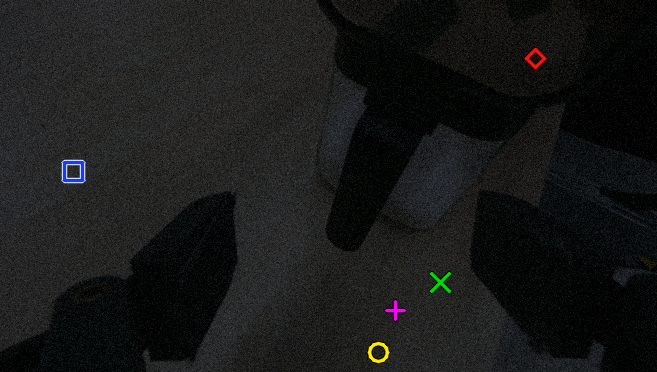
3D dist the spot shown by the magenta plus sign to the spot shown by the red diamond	107 mm.
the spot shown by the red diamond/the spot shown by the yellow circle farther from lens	The spot shown by the yellow circle.
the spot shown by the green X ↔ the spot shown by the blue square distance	178 mm.
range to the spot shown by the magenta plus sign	141 mm.
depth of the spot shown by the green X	151 mm.
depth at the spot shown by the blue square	156 mm.
